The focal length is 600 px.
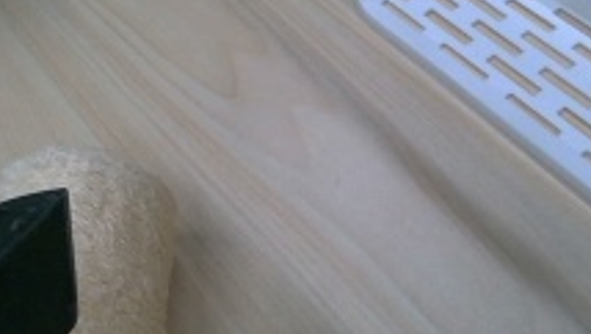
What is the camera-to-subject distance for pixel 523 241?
0.594 feet

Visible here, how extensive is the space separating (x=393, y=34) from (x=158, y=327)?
13.7 centimetres

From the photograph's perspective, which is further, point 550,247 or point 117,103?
point 117,103

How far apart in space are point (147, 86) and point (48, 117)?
1.51 inches

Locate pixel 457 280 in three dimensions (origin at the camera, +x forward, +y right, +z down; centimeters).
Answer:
(17.6, 4.7, 3.3)

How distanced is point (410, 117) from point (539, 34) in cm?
6.1

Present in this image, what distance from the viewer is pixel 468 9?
0.764 feet

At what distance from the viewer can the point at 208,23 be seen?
242mm

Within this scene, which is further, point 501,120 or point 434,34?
point 434,34

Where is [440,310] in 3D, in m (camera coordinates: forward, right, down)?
(0.172, 0.041, 0.041)

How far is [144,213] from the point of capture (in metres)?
0.155

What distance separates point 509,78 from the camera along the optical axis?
0.699ft

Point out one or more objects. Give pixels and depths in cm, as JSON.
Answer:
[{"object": "roll", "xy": [98, 305], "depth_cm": 13.6}]

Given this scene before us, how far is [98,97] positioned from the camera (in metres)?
0.225

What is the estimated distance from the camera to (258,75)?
0.737 feet

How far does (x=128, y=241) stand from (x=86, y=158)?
2.4 centimetres

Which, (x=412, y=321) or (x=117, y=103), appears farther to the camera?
(x=117, y=103)

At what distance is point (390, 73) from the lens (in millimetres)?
221
